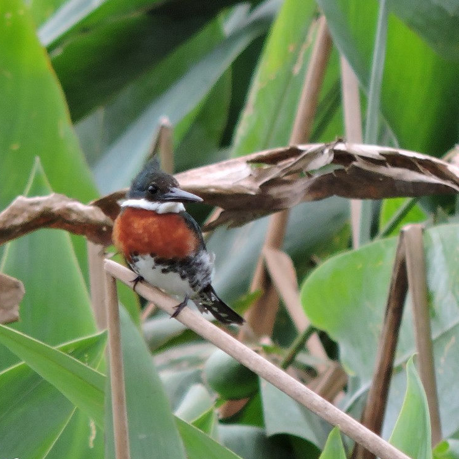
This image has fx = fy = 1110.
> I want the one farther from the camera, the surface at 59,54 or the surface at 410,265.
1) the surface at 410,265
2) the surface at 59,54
2)
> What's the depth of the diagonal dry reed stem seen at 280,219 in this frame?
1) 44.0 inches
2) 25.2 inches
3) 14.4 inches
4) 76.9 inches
1)
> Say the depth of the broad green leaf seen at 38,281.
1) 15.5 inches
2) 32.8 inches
2)
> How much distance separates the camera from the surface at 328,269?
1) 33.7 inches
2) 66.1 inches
1)
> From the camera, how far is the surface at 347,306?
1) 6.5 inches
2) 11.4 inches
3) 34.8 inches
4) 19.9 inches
3)
